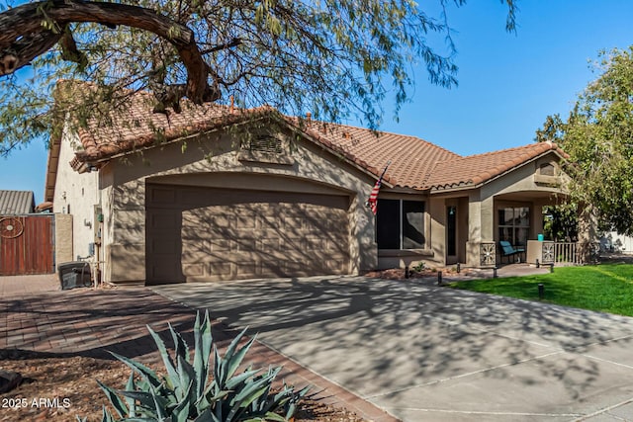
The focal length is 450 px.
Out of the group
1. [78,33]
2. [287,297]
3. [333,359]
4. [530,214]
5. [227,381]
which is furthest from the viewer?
[530,214]

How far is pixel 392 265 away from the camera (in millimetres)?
16469

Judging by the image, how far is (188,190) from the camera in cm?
1284

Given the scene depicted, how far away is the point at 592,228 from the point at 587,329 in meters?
14.5

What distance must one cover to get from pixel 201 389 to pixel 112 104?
7.49 meters

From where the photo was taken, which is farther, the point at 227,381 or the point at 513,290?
the point at 513,290

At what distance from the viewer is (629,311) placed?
29.6ft

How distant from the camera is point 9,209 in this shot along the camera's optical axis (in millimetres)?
31125

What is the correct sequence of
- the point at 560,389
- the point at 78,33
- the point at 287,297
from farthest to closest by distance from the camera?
1. the point at 287,297
2. the point at 78,33
3. the point at 560,389

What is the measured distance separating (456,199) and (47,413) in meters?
16.6

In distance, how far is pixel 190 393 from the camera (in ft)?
10.6

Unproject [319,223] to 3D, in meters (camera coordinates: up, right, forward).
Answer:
(-0.43, 0.12, 15.08)

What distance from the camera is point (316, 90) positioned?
8961 mm

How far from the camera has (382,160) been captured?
18.8 meters

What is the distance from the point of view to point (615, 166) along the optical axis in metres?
14.5

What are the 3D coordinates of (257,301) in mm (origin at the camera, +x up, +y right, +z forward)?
(-1988, -1286, 9797)

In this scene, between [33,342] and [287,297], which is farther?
[287,297]

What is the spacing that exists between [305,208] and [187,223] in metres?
3.90

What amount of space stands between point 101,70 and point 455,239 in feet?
46.9

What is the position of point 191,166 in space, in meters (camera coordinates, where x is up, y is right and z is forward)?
(1.24, -3.48, 12.48)

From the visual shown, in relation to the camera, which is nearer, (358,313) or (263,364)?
(263,364)

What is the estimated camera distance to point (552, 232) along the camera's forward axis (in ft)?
78.5

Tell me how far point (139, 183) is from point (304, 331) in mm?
6932
